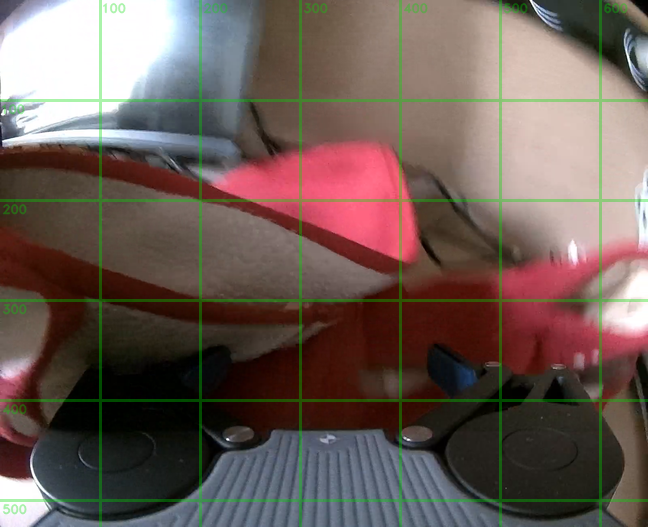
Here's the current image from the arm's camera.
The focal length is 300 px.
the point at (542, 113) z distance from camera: 23.1 centimeters
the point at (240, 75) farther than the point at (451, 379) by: 12.7 centimeters
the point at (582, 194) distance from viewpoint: 25.9 centimeters
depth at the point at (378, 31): 24.3 centimeters
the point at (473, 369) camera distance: 9.1 centimeters
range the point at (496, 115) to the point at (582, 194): 14.6 centimeters
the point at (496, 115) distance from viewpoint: 25.7 centimeters
